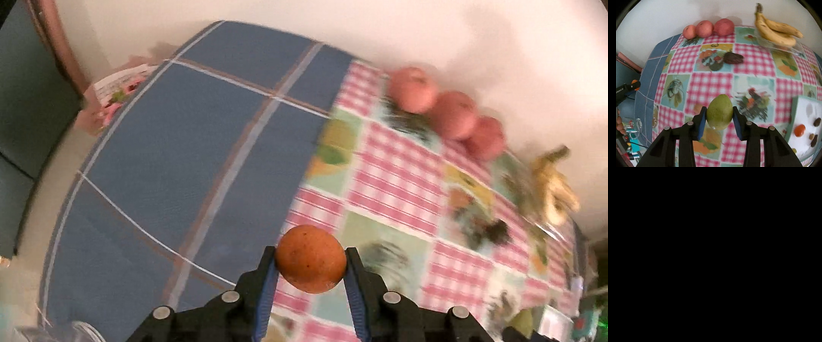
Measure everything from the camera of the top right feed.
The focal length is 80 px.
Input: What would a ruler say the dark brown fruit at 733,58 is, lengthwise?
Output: 5.3 centimetres.
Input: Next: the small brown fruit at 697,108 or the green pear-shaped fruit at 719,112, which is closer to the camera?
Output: The green pear-shaped fruit.
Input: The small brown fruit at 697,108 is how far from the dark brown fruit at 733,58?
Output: 16.0 centimetres.
